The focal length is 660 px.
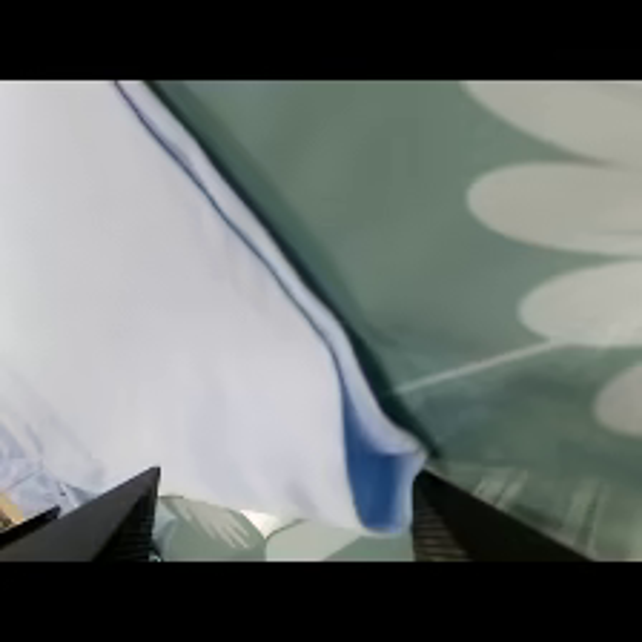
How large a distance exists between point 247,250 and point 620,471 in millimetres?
95

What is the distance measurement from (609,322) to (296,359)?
86mm

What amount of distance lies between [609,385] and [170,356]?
0.153 metres

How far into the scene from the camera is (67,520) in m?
0.152

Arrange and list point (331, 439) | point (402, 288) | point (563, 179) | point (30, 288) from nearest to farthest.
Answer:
point (563, 179), point (402, 288), point (331, 439), point (30, 288)

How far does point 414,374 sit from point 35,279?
19.2 centimetres

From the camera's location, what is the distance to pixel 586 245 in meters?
0.102

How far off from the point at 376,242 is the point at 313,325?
0.038 meters

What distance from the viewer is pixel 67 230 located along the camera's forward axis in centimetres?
22.9

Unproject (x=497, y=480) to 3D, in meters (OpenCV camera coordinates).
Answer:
(0.051, 0.029, 0.153)

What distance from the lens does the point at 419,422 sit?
0.160 meters

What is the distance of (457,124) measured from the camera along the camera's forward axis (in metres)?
0.104

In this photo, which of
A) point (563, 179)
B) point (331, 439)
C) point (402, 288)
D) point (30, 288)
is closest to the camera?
point (563, 179)

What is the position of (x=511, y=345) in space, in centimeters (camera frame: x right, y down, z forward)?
(4.4, -0.2, 12.5)

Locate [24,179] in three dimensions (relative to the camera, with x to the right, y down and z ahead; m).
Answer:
(-0.088, -0.062, 0.227)

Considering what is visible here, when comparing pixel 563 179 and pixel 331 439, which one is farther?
pixel 331 439

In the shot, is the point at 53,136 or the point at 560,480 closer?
the point at 560,480

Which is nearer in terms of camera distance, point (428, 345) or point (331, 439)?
point (428, 345)

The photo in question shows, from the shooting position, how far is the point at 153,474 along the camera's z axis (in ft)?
0.615

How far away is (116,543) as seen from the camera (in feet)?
0.508

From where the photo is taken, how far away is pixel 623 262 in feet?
0.329

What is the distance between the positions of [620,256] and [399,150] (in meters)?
0.039

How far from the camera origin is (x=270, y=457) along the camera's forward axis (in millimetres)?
226
